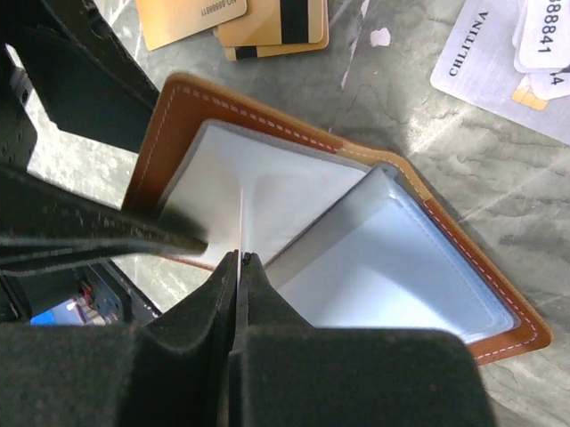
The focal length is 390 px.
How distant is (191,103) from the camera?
0.368 ft

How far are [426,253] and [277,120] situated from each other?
0.069 meters

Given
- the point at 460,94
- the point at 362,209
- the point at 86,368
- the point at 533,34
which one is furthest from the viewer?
the point at 362,209

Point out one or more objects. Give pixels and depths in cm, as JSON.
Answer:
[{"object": "tan leather card holder", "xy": [180, 116], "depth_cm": 11.6}]

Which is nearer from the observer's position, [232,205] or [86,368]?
[86,368]

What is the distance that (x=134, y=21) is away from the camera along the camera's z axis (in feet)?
0.688

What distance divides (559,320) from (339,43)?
0.384 feet

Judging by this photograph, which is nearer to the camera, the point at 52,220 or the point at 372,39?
the point at 52,220

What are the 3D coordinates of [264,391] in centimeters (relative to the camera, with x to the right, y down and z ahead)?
(-0.2, 1.4, 3.0)

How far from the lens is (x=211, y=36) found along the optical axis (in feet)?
0.582

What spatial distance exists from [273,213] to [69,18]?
0.093 metres

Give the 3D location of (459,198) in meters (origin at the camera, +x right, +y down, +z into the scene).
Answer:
(0.058, -0.005, 0.134)

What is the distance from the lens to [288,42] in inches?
5.81

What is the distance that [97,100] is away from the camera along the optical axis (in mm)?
133

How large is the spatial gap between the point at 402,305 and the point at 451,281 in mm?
23

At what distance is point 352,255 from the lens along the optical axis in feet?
0.503

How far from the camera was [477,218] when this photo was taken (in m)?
0.132

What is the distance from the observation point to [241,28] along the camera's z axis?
0.159 m
